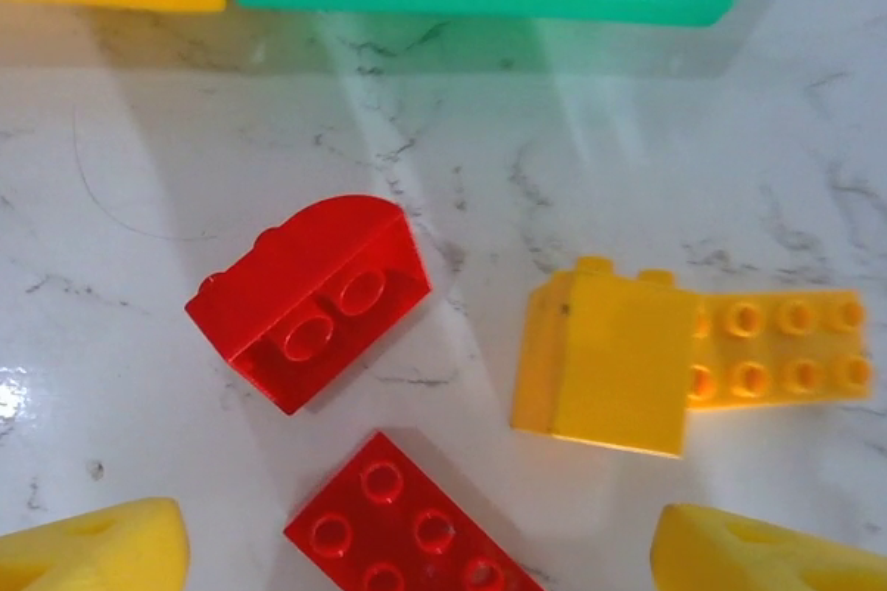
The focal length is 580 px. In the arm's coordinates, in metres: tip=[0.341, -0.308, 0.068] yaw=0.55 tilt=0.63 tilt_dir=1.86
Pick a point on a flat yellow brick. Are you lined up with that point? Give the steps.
Flat yellow brick: at (777, 350)
Spot straight below the gripper: (392, 497)
Gap right in the image ≈ 0.108 m
Gap up in the image ≈ 0.036 m
Image right, in the arm's axes = (cos(yaw), sin(yaw)) = (cos(0.55), sin(0.55)) = (0.853, 0.523)
Image up, in the arm's axes = (-sin(yaw), cos(yaw)) = (-0.523, 0.853)
Move = gap right × image right + gap up × image up = 0.108 × (0.853, 0.523) + 0.036 × (-0.523, 0.853) = (0.073, 0.087) m
Goal = tip + move = (0.341, -0.308) + (0.073, 0.087) = (0.414, -0.221) m
Length of the move = √(0.073² + 0.087²) = 0.114 m
Lined up (within 0.02 m)? 0.114 ≥ 0.02, so no
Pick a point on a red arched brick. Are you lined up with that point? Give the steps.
Red arched brick: at (313, 322)
Spot straight below the gripper: (392, 497)
Gap right in the image ≈ -0.019 m
Gap up in the image ≈ 0.038 m
Image right, in the arm's axes = (cos(yaw), sin(yaw)) = (cos(0.55), sin(0.55)) = (0.853, 0.523)
Image up, in the arm's axes = (-sin(yaw), cos(yaw)) = (-0.523, 0.853)
Move = gap right × image right + gap up × image up = -0.019 × (0.853, 0.523) + 0.038 × (-0.523, 0.853) = (-0.036, 0.022) m
Goal = tip + move = (0.341, -0.308) + (-0.036, 0.022) = (0.305, -0.286) m
Length of the move = √((-0.036)² + 0.022²) = 0.042 m
Lined up (within 0.02 m)? 0.042 ≥ 0.02, so no
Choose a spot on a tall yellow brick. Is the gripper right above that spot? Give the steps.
Tall yellow brick: at (603, 358)
Spot straight below the gripper: (392, 497)
Gap right in the image ≈ 0.046 m
Gap up in the image ≈ 0.031 m
Image right, in the arm's axes = (cos(yaw), sin(yaw)) = (cos(0.55), sin(0.55)) = (0.853, 0.523)
Image up, in the arm's axes = (-sin(yaw), cos(yaw)) = (-0.523, 0.853)
Move = gap right × image right + gap up × image up = 0.046 × (0.853, 0.523) + 0.031 × (-0.523, 0.853) = (0.023, 0.051) m
Goal = tip + move = (0.341, -0.308) + (0.023, 0.051) = (0.364, -0.257) m
Length of the move = √(0.023² + 0.051²) = 0.056 m
Lined up (within 0.02 m)? 0.056 ≥ 0.02, so no
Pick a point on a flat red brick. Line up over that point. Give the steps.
Flat red brick: at (423, 568)
Spot straight below the gripper: (392, 497)
Gap right in the image ≈ 0.008 m
Gap up in the image ≈ -0.016 m
Image right, in the arm's axes = (cos(yaw), sin(yaw)) = (cos(0.55), sin(0.55)) = (0.853, 0.523)
Image up, in the arm's axes = (-sin(yaw), cos(yaw)) = (-0.523, 0.853)
Move = gap right × image right + gap up × image up = 0.008 × (0.853, 0.523) + (-0.016) × (-0.523, 0.853) = (0.015, -0.009) m
Goal = tip + move = (0.341, -0.308) + (0.015, -0.009) = (0.356, -0.317) m
Length of the move = √(0.015² + (-0.009)²) = 0.017 m
Lined up before moving (within 0.02 m)? 0.017 < 0.02, so yes
